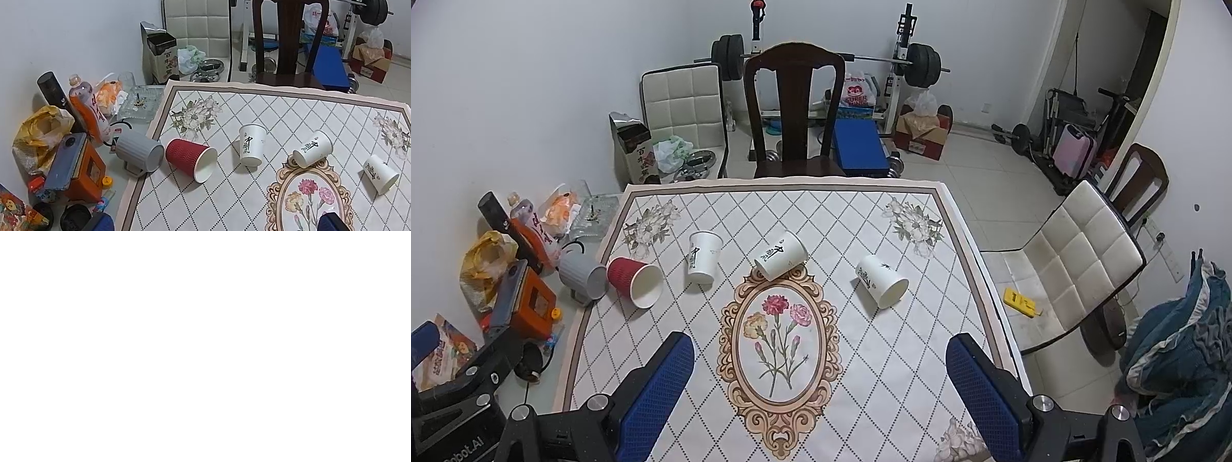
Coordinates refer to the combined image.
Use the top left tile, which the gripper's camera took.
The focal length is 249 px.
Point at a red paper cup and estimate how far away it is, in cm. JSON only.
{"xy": [191, 159], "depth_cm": 53.5}
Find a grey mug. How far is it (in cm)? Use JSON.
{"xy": [137, 152], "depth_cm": 56.1}
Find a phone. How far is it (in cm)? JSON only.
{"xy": [66, 162], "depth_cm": 48.2}
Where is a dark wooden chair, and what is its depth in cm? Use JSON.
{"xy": [288, 38], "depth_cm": 121.6}
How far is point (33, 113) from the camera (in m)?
0.52
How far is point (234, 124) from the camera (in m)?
0.70
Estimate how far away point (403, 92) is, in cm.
186.9
